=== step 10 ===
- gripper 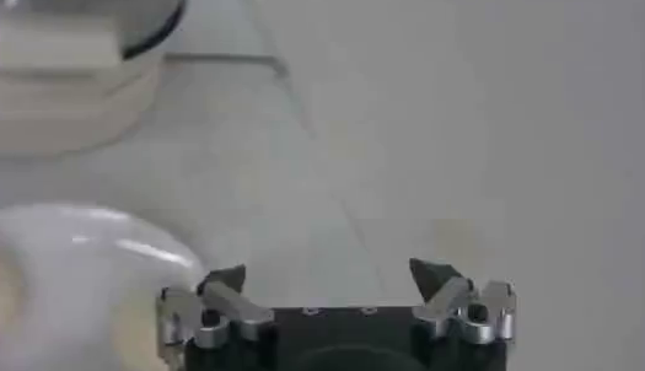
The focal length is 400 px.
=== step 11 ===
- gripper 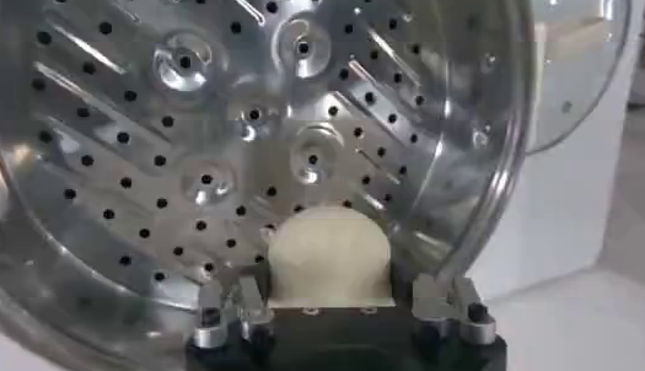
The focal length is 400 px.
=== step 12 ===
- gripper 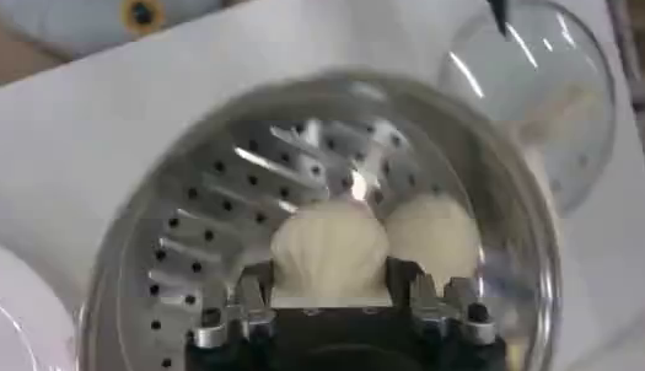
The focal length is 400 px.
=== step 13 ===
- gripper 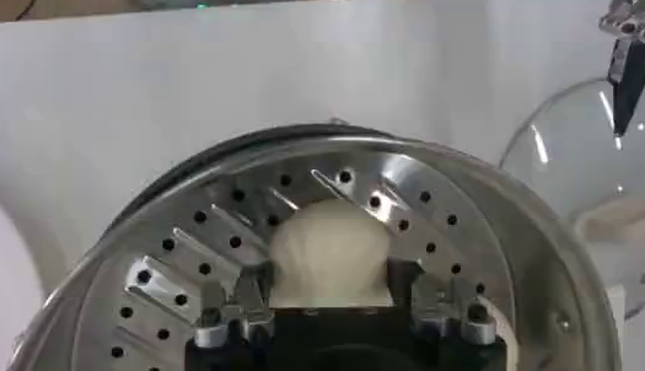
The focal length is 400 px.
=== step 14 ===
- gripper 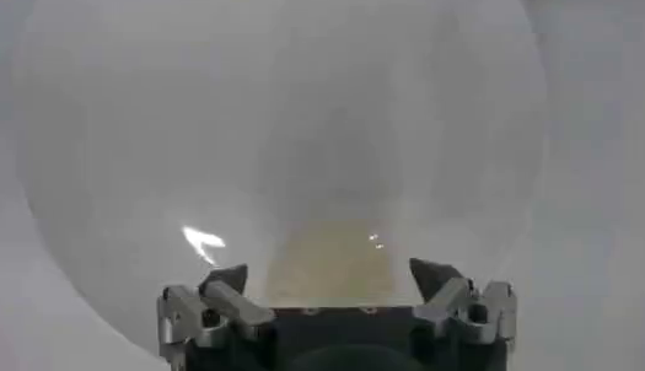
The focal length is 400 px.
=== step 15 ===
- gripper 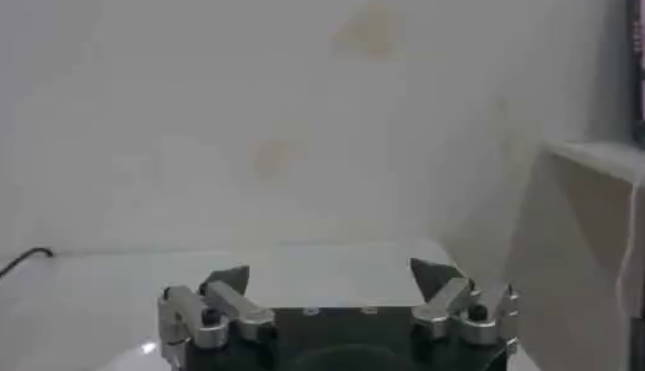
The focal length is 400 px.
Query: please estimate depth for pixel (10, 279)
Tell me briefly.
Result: Close to 0.57 m.
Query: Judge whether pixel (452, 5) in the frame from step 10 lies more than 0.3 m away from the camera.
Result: yes
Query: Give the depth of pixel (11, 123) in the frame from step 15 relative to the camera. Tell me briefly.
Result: I'd estimate 0.56 m.
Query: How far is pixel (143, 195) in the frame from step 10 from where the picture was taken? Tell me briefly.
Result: Maybe 0.39 m.
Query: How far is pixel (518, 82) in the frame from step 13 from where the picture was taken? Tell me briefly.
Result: The camera is 0.43 m from pixel (518, 82) in the frame from step 13.
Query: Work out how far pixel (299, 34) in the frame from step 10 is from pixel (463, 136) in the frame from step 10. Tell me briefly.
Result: About 0.25 m apart.
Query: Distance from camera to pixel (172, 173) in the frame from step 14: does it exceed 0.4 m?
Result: no
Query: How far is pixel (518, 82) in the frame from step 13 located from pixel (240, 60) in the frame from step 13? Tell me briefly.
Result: Close to 0.29 m.
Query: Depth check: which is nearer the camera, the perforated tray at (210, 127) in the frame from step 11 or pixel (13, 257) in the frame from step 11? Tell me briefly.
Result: Closer: pixel (13, 257) in the frame from step 11
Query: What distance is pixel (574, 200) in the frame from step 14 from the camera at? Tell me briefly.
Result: Depth: 0.28 m.
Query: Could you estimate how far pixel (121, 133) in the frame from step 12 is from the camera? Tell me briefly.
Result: Roughly 0.39 m.
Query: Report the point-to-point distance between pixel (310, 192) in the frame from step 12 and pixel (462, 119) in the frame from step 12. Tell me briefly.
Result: My estimate is 0.11 m.
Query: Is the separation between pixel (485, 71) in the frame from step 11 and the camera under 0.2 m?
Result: no
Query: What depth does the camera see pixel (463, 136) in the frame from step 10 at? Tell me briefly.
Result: 0.45 m.
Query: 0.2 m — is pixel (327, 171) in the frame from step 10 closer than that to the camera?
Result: no
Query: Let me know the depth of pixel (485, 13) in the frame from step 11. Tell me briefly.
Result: It's 0.22 m away.
